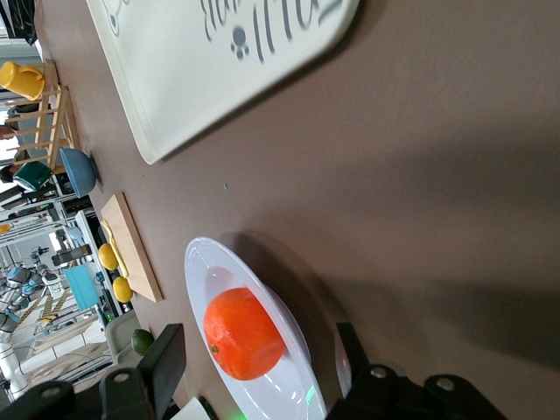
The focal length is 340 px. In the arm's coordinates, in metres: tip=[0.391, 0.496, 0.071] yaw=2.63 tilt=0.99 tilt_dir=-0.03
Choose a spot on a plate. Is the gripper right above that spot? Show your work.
Plate: at (199, 262)
Spot straight below the gripper: (357, 276)
Offset right in the picture ≈ -0.159 m
Offset up in the picture ≈ -0.071 m, ignoring height (the point only appears above the landing spot because of the viewpoint)
Picture right, in the arm's axes = (cos(yaw), sin(yaw)) = (cos(2.63), sin(2.63)) = (-0.872, 0.490)
Picture up, in the arm's axes = (-sin(yaw), cos(yaw)) = (-0.490, -0.872)
Move = offset right * picture right + offset up * picture up = -0.159 * (-0.872, 0.490) + (-0.071) * (-0.490, -0.872) = (0.173, -0.016) m
Target = tip + move = (0.391, 0.496) + (0.173, -0.016) = (0.564, 0.480) m
Distance to move = sqrt(0.173^2 + (-0.016)^2) = 0.174 m
Lined up (within 0.02 m)? 0.174 >= 0.02, so no
